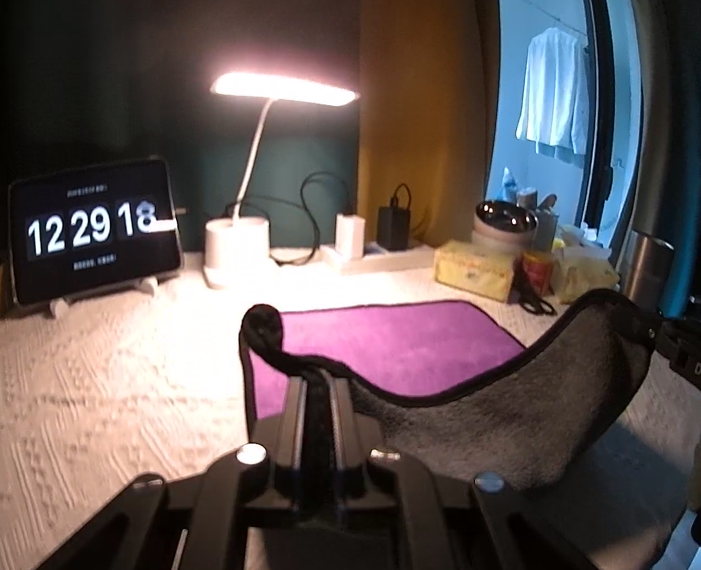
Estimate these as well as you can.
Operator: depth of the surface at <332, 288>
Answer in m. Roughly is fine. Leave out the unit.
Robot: 0.45
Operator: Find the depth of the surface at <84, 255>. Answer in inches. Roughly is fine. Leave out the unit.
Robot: 13
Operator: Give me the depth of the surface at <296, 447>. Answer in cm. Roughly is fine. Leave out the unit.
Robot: 8
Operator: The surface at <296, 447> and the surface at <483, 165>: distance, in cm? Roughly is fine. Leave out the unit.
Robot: 63
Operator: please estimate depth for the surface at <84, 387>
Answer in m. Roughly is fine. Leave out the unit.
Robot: 0.21
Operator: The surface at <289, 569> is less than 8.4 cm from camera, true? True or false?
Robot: false
